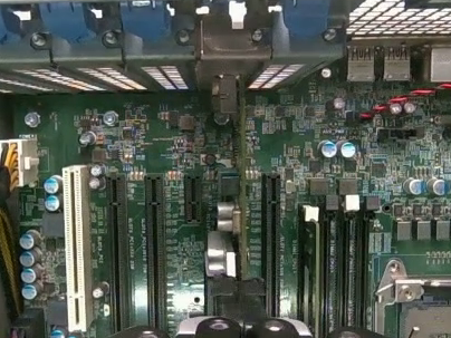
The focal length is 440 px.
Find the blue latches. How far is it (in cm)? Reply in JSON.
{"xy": [67, 25], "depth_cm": 11.2}
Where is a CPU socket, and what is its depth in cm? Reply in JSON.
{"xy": [441, 315], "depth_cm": 23.7}
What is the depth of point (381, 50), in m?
0.217
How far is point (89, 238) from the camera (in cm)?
23.6
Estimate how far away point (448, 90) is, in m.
0.213
